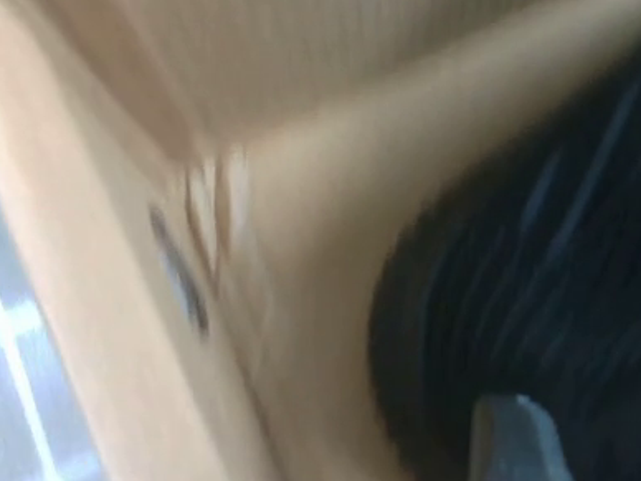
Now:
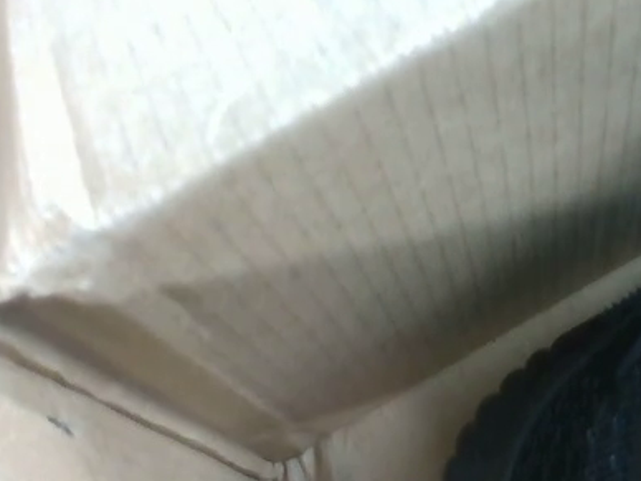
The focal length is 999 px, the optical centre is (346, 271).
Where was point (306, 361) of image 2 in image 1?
[224, 57]
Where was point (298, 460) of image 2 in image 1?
[200, 170]
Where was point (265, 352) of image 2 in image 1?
[191, 36]
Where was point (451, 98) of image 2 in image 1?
out of view
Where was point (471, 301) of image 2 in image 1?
[372, 31]
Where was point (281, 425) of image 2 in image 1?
[191, 131]
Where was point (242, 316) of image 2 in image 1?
out of view
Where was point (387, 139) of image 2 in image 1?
out of view
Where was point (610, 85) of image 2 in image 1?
out of view
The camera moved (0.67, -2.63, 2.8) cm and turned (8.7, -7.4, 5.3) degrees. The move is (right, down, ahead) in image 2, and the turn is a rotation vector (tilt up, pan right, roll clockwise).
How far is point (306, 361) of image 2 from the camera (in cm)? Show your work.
In image 1: (224, 57)
Lens distortion: small
With the camera's turn undone = (224, 57) rotated by (-8.7, 7.4, -5.3) degrees = (343, 219)
Shift in y = 219 - 361 = -142 px
Pixels from centre = 219 - 271 = -52 px
Depth = (focal length * move down - pixels from centre * move ahead) / shift = (999 * (-2.63) - (-52) * 2.8) / (-142) = (-2627.37 - (-145.6)) / (-142) = -2481.77 / (-142) = 17.5 cm
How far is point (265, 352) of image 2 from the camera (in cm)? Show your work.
In image 1: (191, 36)
Lens distortion: small
With the camera's turn undone = (191, 36) rotated by (-8.7, 7.4, -5.3) degrees = (310, 202)
Shift in y = 202 - 352 = -150 px
Pixels from centre = 202 - 271 = -69 px
Depth = (focal length * move down - pixels from centre * move ahead) / shift = (999 * (-2.63) - (-69) * 2.8) / (-150) = (-2627.37 - (-193.2)) / (-150) = -2434.17 / (-150) = 16.2 cm
